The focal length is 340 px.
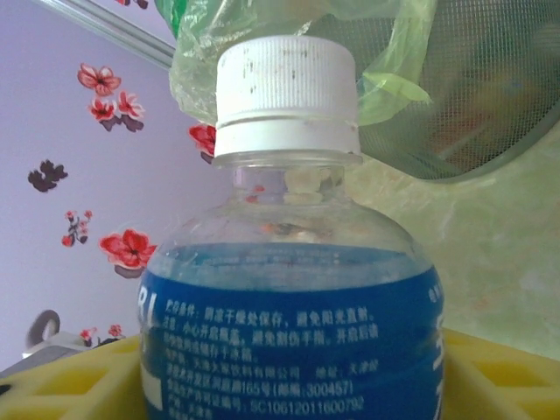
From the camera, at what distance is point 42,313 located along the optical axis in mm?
553

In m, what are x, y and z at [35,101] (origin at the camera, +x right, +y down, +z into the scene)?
(-0.420, -0.185, 0.573)

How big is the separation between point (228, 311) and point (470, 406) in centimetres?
4.8

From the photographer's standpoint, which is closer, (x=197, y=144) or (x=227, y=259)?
(x=227, y=259)

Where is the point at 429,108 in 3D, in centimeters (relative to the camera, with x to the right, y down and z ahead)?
(11.0, -7.7, 25.4)

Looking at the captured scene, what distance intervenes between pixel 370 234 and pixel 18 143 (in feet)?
2.212

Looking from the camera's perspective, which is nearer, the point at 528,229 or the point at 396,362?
the point at 396,362

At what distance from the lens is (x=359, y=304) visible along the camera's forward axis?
0.197 ft

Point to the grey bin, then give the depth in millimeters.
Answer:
[490,96], 253 millimeters

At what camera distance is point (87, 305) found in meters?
0.585

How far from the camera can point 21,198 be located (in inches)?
21.74

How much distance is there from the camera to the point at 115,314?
605 millimetres

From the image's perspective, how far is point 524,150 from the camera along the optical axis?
0.989 ft

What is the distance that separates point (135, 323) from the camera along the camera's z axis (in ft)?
2.031

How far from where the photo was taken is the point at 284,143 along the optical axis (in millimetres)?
78

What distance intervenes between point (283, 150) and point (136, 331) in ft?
2.124

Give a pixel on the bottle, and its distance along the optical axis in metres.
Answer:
(289, 332), 0.057 metres

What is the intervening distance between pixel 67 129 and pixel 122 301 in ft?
1.047
